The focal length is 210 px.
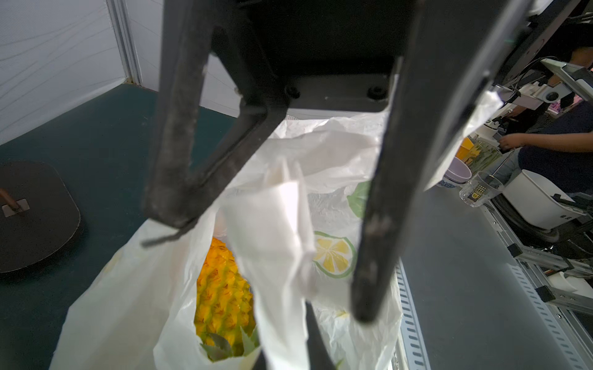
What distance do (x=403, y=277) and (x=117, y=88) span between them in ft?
2.921

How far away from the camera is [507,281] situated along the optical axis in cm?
51.6

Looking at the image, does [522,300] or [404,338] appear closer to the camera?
[404,338]

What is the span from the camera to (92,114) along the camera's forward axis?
0.519 m

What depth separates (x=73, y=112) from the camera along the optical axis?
1.665 ft

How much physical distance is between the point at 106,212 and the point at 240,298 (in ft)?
1.002

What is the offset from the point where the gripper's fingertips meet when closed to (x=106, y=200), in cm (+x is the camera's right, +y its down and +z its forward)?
(-34.5, -1.2, 28.9)

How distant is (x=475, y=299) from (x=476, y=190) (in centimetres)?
36.0

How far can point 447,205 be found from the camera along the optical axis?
65.8cm

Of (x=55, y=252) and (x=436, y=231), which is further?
(x=436, y=231)

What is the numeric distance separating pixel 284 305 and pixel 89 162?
0.555m

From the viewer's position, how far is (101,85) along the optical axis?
1.933ft

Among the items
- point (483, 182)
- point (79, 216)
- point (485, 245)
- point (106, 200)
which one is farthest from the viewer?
point (483, 182)

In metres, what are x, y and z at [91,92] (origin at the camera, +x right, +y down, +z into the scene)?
(-0.549, -0.219, 0.565)

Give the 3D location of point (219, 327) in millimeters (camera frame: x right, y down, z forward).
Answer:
(-78, 148, 221)

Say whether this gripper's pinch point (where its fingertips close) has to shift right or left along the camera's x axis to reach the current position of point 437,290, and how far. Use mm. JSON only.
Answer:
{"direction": "right", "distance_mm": 307}

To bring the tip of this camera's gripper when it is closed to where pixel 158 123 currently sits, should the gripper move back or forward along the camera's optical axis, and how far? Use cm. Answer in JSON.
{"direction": "back", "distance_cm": 3.8}

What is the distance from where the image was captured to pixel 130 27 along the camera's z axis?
59.0 cm

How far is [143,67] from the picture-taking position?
0.652 metres

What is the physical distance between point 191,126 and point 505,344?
0.643m

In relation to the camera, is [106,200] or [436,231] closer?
[106,200]

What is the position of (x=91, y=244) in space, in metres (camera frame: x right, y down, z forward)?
(-0.321, 0.099, 0.331)

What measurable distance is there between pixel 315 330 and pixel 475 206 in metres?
0.868

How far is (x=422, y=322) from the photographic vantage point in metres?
0.389

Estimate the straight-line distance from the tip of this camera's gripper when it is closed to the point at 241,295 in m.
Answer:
0.186

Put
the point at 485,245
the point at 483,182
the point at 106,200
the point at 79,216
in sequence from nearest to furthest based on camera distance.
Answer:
the point at 79,216 < the point at 106,200 < the point at 485,245 < the point at 483,182

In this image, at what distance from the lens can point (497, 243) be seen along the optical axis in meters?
0.599
